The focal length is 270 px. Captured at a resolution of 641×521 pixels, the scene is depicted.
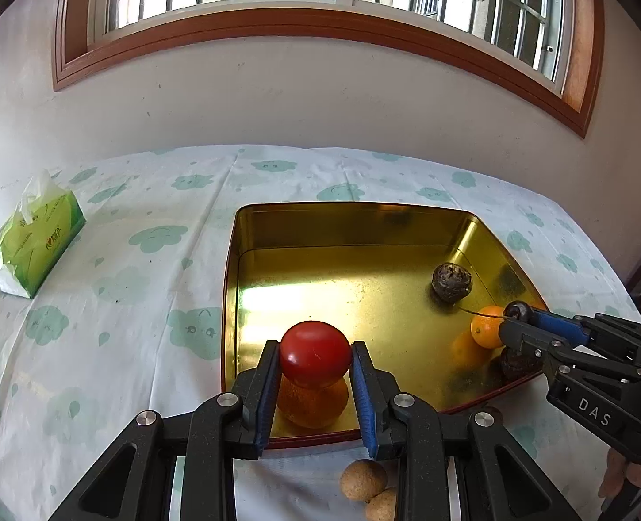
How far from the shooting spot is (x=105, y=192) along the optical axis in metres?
0.317

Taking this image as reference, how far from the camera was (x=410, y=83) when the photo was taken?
1.559 feet

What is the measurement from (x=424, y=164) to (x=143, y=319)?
49.4 centimetres

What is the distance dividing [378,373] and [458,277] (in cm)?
15.8

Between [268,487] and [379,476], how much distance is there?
6.0 cm

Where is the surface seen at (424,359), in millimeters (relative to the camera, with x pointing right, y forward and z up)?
(77, 180, -72)

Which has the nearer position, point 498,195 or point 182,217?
point 182,217

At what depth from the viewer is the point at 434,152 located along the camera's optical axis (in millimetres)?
582

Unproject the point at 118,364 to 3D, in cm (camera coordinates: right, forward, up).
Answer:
(-14.4, 14.4, -7.2)

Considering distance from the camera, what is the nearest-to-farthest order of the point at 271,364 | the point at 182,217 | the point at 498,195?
the point at 271,364 → the point at 182,217 → the point at 498,195

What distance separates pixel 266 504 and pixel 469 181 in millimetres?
546

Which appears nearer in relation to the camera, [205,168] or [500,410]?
[500,410]

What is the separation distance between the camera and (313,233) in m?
0.244

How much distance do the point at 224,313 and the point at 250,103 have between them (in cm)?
52.6

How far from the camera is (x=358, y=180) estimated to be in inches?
14.85

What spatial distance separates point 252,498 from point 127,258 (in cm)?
23.7

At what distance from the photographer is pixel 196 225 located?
0.267 m

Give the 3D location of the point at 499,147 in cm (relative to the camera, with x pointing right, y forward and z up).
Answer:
(46.9, 55.7, 30.5)

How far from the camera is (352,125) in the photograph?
54.5 cm

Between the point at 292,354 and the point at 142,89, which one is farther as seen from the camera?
the point at 142,89

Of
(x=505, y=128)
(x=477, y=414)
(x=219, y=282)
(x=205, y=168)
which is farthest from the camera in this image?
(x=505, y=128)

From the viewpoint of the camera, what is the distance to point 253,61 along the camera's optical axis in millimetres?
438

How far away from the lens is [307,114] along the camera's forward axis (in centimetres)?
52.5
